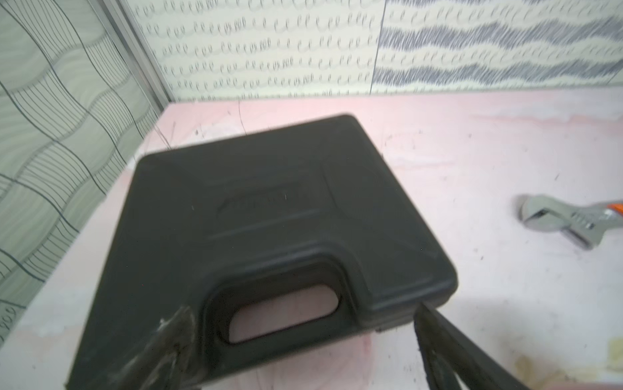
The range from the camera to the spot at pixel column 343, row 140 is 8.4 inches.
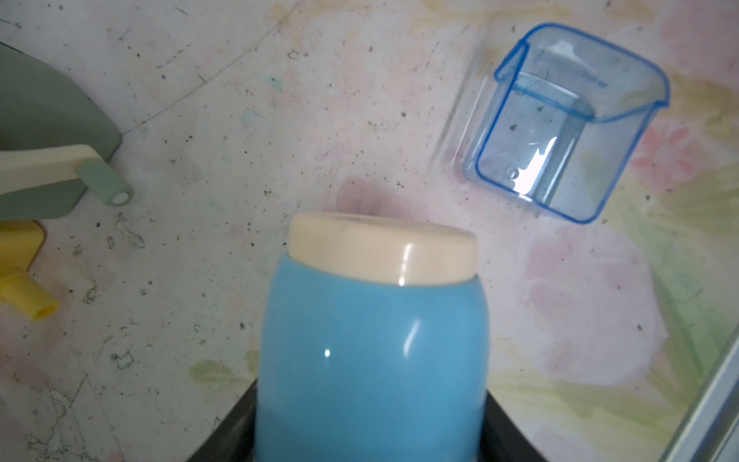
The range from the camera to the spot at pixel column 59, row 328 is 5.7 inches.
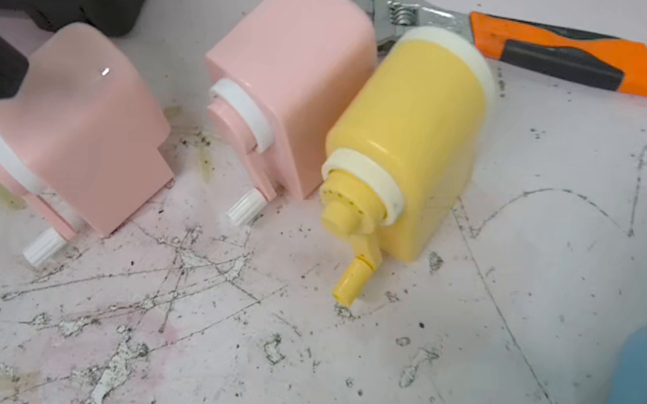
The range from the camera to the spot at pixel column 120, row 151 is 9.7 inches.
